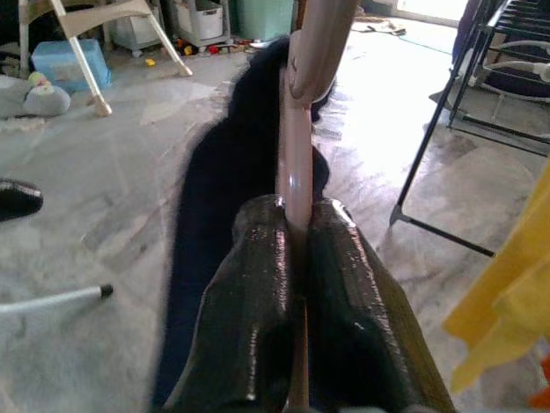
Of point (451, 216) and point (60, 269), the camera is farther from point (451, 216).
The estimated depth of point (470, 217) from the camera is 46 inches.
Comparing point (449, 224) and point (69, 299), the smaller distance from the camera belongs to point (69, 299).
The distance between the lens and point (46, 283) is 38 inches.
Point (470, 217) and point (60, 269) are 49 inches apart.
